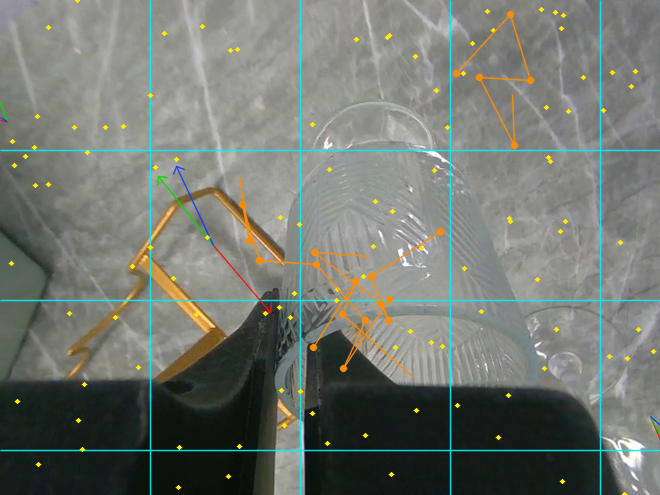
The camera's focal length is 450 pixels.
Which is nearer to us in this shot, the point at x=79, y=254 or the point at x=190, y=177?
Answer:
the point at x=190, y=177
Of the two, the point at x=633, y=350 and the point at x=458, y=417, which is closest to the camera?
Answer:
the point at x=458, y=417
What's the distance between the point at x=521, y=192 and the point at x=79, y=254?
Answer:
33.9 cm
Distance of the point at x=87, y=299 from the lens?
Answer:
37.9 cm
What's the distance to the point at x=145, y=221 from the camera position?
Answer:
33.7 cm
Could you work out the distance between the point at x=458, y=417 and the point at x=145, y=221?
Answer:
34.1 cm
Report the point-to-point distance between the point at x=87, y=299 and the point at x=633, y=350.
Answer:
40.7 cm
